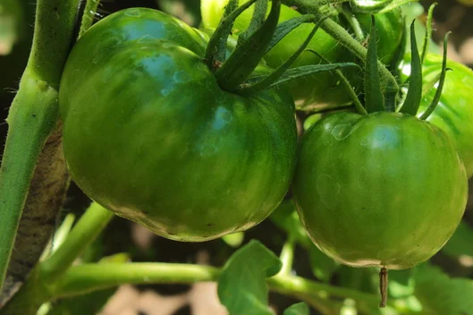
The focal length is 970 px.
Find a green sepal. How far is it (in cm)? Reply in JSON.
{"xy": [308, 72], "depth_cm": 31.4}
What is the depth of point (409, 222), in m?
0.321
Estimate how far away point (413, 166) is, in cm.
31.9
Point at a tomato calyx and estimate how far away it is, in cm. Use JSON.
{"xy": [258, 46], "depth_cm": 29.9}
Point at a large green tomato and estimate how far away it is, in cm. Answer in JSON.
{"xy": [171, 131], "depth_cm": 30.3}
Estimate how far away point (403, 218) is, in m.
0.320
